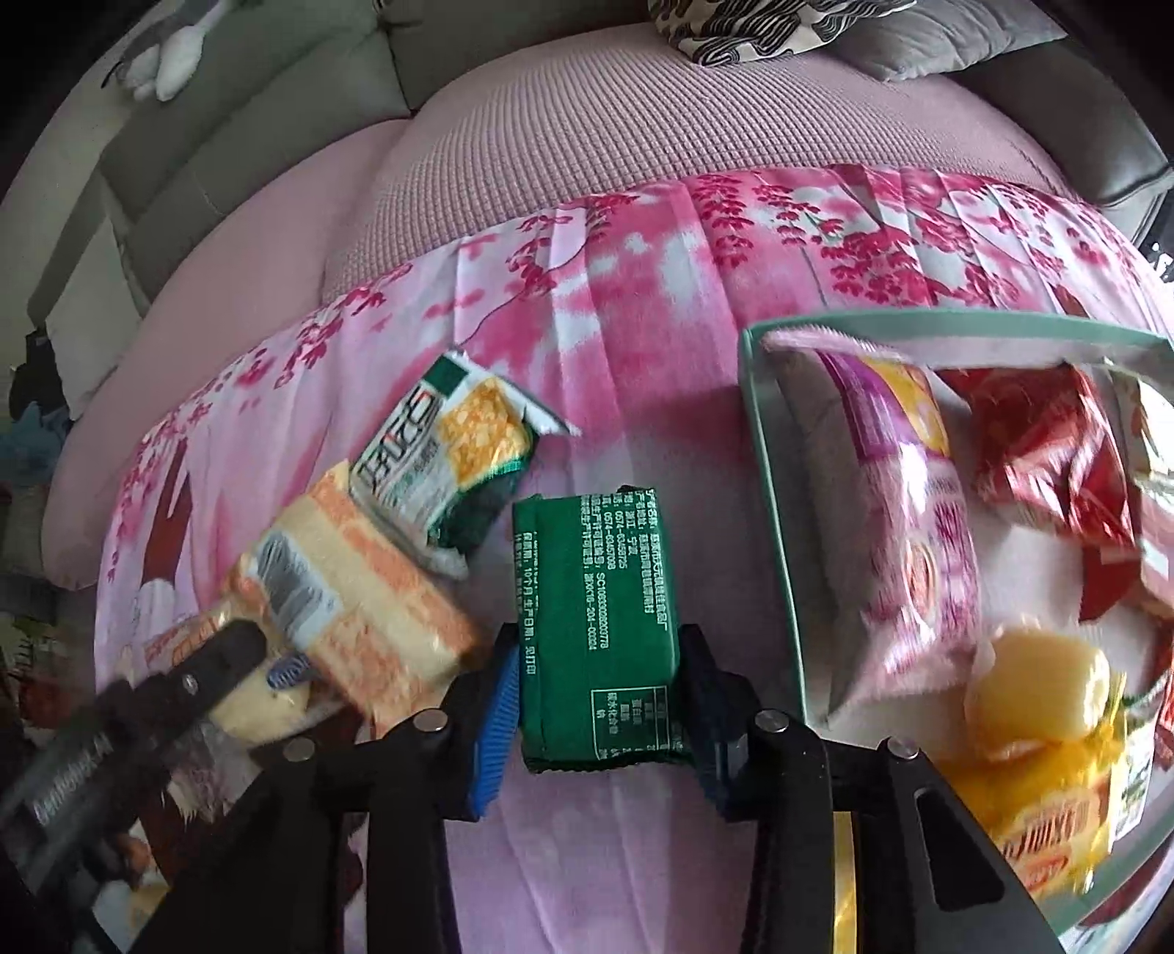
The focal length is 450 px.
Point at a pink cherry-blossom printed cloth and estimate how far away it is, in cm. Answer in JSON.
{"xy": [613, 306], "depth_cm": 16.9}
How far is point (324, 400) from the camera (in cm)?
19.6
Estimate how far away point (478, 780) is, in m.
0.068
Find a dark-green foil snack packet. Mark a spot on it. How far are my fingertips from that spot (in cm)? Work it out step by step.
Where the fingertips would meet: pixel (599, 642), depth ≈ 12.9 cm
Dark-green foil snack packet: pixel (596, 610), depth ≈ 10.7 cm
Ahead = object depth − fingertip depth = 10.7 − 12.9 = -2.2 cm
Right of the fingertips ≈ -0.1 cm
Down from the fingertips ≈ -1.4 cm
Total distance = √(ahead² + right² + down²) = √((-2.2)² + (-0.1)² + (-1.4)²) = 2.6 cm
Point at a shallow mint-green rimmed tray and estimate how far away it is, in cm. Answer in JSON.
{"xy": [927, 329], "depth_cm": 11.4}
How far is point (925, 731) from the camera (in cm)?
9.7
